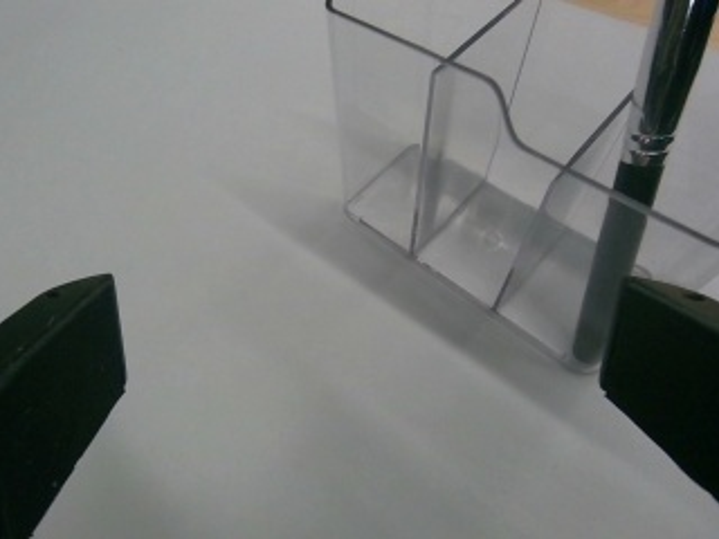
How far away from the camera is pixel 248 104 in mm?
277

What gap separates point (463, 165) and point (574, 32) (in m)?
0.207

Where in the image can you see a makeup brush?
(630, 192)

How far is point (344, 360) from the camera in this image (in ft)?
0.642

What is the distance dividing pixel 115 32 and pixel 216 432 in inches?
11.34

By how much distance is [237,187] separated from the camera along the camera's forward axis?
0.801ft

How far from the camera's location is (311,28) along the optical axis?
1.027ft

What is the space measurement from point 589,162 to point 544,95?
13.3cm

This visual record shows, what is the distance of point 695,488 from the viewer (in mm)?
171

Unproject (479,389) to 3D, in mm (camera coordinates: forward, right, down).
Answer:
(189, 45, 45)

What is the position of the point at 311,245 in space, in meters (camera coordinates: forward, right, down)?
(0.225, -0.023, -0.011)

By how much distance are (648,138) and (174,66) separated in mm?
266

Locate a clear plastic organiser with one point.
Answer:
(466, 169)

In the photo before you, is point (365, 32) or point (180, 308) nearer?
point (365, 32)

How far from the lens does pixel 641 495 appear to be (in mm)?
170

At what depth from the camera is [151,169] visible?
0.829ft

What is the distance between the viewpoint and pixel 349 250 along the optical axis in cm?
22.3

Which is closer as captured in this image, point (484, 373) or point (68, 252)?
point (484, 373)

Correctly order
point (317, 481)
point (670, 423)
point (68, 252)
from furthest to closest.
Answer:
point (68, 252), point (317, 481), point (670, 423)
